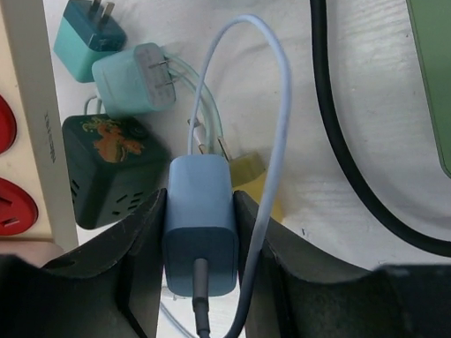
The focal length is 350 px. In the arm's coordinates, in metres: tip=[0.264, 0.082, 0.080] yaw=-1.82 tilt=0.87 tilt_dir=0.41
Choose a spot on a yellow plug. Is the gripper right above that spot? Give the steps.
Yellow plug: at (247, 169)
Spot straight below the gripper: (268, 165)
Offset right in the picture ≈ -0.008 m
Offset up in the picture ≈ -0.001 m
Picture right, in the arm's axes = (cos(yaw), sin(yaw)) = (cos(-1.82), sin(-1.82)) = (-0.247, -0.969)
Picture up, in the arm's axes = (-sin(yaw), cos(yaw)) = (0.969, -0.247)
Move = offset right × picture right + offset up × picture up = -0.008 × (-0.247, -0.969) + (-0.001) × (0.969, -0.247) = (0.001, 0.008) m
Goal = tip + move = (0.264, 0.082) + (0.001, 0.008) = (0.265, 0.090) m
Distance to move = √(0.001² + 0.008²) = 0.008 m
Lined up (within 0.02 m)? 0.008 < 0.02, so yes
